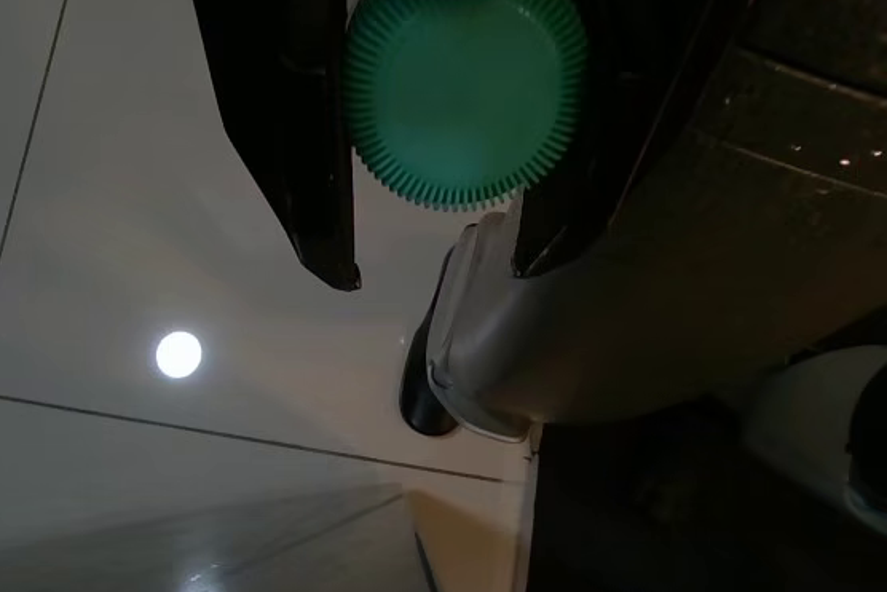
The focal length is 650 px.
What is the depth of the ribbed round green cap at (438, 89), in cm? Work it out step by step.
Actual span ≈ 2.7 cm
Endpoints: (345, 89), (579, 89)
Span in pixels = 579 - 345 = 234 px
Depth = focal length × actual span / span in pixels = 650 × 2.7 / 234 = 7.5 cm
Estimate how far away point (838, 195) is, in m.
0.10
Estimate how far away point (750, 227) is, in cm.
10.7
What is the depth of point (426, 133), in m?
0.08
